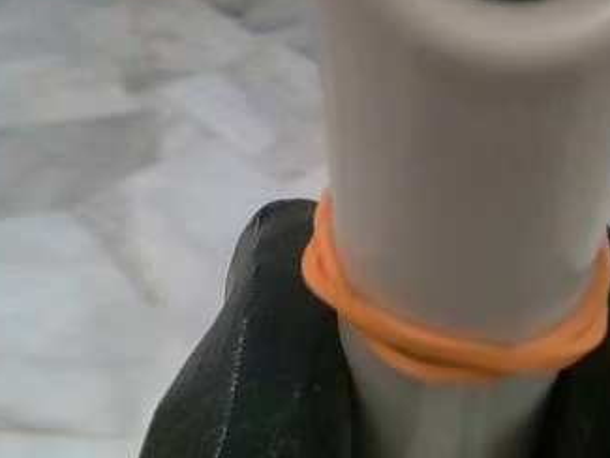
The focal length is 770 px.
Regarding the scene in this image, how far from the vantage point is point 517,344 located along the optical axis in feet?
0.199

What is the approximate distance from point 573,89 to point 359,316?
2.5 cm

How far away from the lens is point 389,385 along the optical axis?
0.065m

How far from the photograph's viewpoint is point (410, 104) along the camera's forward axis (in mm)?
64

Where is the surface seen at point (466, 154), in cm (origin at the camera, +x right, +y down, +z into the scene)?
(1.4, -0.6, 6.5)

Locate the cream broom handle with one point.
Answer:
[460,113]

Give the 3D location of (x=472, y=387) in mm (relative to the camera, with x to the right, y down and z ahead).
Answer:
(14, 13, 63)

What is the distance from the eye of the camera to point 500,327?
6.0 cm

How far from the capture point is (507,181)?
0.066 m

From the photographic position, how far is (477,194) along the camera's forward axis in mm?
66

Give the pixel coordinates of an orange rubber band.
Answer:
[464, 355]

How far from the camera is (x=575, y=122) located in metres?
0.063

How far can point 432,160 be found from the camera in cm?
6.6
